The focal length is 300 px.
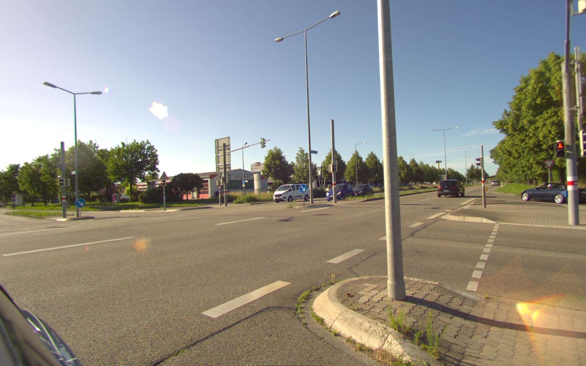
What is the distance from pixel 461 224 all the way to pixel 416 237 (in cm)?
381

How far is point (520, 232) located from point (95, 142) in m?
80.9

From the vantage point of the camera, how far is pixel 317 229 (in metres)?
10.7

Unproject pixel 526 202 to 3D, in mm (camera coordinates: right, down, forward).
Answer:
(14924, 1267, 19109)

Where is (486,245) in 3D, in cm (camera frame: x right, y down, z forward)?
(475, 148, 729)

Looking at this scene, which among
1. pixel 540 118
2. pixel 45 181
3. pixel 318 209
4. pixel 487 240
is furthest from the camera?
pixel 45 181

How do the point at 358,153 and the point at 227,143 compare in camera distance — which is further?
the point at 358,153

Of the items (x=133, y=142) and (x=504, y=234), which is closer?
(x=504, y=234)

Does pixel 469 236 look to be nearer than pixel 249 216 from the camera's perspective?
Yes

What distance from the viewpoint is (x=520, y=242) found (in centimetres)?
755

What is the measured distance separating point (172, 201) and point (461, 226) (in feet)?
143

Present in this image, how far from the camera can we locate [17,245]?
8.83 m

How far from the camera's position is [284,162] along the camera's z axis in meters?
50.1

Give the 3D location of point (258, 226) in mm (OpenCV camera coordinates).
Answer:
(-1168, 1682, 11857)

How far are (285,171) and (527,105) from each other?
3132cm

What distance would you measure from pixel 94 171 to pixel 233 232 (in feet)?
143

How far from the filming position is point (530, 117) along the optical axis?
90.9 feet

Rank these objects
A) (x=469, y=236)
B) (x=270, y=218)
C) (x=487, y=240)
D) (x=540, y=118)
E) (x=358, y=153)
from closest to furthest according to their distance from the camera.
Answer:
(x=487, y=240)
(x=469, y=236)
(x=270, y=218)
(x=540, y=118)
(x=358, y=153)

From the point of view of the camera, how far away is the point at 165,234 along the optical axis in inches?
405

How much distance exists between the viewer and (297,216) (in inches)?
598

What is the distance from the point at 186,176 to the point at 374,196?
3085cm

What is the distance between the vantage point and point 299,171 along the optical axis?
56772 mm

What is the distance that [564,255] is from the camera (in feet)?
20.0
